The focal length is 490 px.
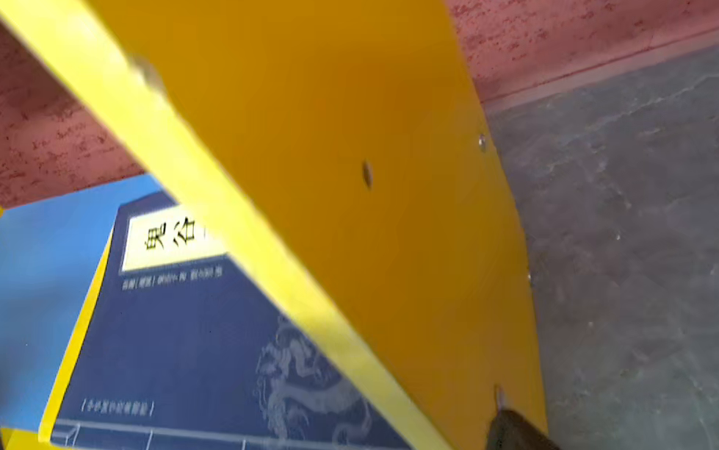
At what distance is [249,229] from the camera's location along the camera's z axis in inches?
3.07

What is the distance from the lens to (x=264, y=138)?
0.260ft

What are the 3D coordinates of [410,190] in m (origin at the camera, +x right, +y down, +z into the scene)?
(0.013, -0.010, 0.149)

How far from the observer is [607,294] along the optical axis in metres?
0.373

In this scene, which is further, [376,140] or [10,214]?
[10,214]

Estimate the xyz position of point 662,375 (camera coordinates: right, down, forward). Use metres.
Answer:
(0.162, 0.075, 0.340)

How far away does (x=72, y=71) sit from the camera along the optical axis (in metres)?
0.054

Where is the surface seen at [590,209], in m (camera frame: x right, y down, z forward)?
(0.158, -0.014, 0.408)

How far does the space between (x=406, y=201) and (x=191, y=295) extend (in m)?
0.132

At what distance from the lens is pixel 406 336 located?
0.129 meters

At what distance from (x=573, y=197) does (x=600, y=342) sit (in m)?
0.104

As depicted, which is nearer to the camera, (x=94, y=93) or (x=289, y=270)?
(x=94, y=93)

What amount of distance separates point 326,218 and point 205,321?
0.472 feet

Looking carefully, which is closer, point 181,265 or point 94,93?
point 94,93

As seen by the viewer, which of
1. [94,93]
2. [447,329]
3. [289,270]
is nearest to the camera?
[94,93]

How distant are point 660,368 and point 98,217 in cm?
40.0

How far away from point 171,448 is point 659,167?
0.370 metres

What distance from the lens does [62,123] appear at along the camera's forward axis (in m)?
0.533

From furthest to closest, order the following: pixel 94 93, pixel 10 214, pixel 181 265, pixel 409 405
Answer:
pixel 10 214 > pixel 181 265 > pixel 409 405 > pixel 94 93

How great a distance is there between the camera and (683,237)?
14.80 inches

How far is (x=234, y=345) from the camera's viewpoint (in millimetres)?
207

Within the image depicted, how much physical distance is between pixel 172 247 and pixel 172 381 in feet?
0.225

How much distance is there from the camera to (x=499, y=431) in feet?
0.329
